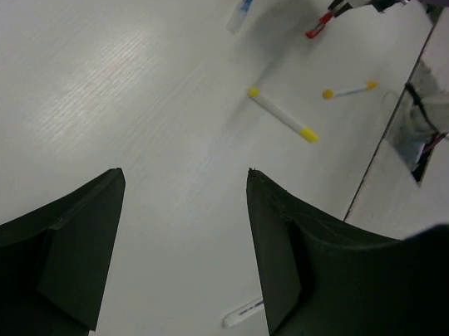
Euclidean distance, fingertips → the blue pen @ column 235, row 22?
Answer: 30.3 centimetres.
